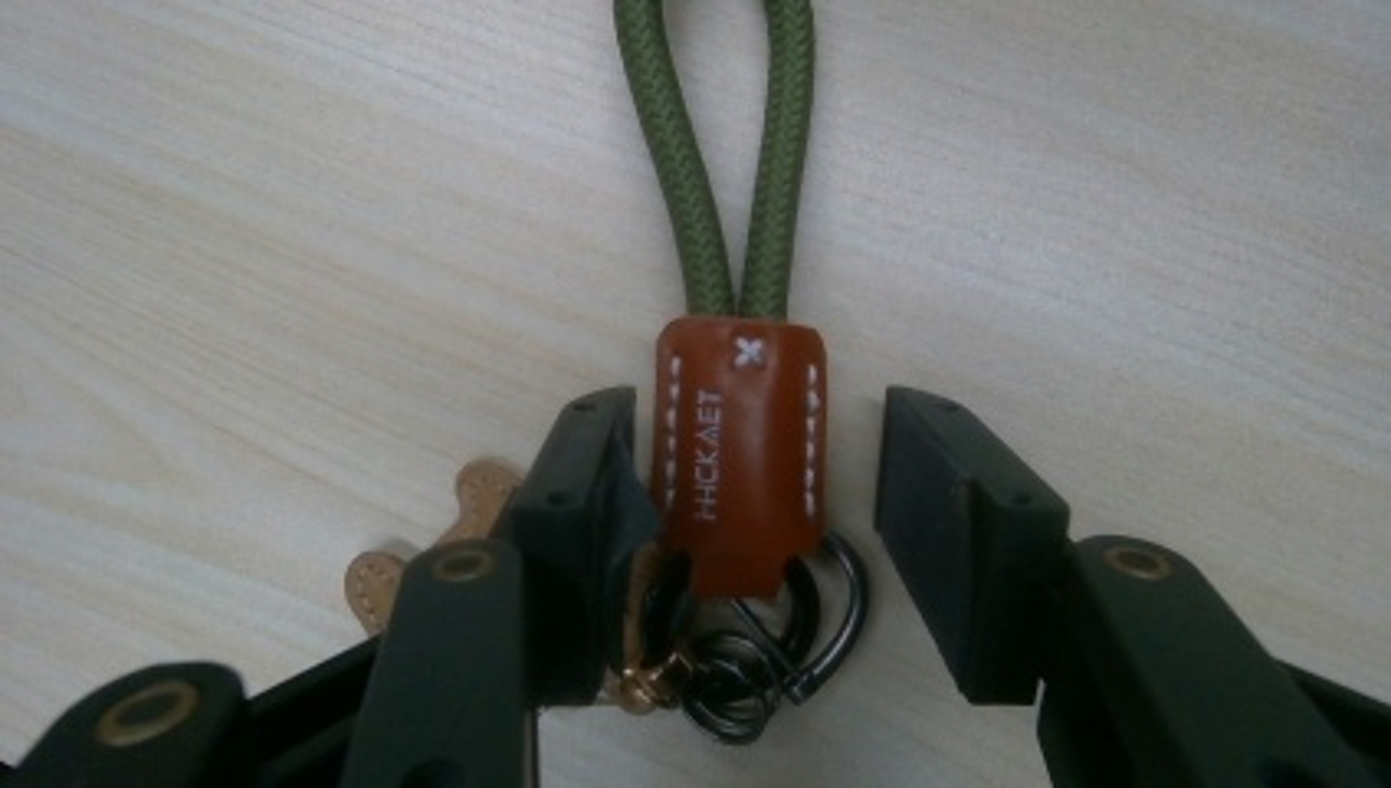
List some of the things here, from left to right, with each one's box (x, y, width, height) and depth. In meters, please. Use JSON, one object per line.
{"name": "brown bone-shaped tag", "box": [344, 460, 178, 177], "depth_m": 0.118}
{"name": "green cord keychain", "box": [617, 0, 252, 742], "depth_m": 0.111}

